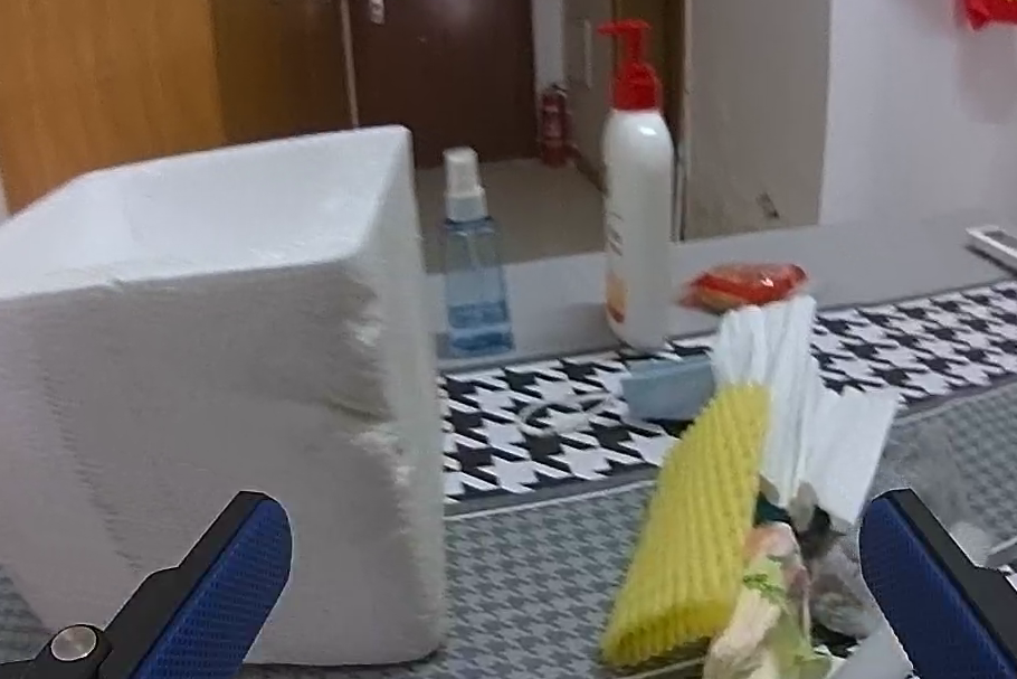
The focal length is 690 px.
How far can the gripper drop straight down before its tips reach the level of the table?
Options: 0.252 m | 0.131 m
0.131 m

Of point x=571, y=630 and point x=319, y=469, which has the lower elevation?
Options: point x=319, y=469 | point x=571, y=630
point x=571, y=630

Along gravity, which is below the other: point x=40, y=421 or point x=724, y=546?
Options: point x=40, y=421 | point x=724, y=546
point x=724, y=546

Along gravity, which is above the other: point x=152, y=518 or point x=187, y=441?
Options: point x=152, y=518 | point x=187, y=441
point x=187, y=441

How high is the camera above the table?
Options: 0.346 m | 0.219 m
0.219 m

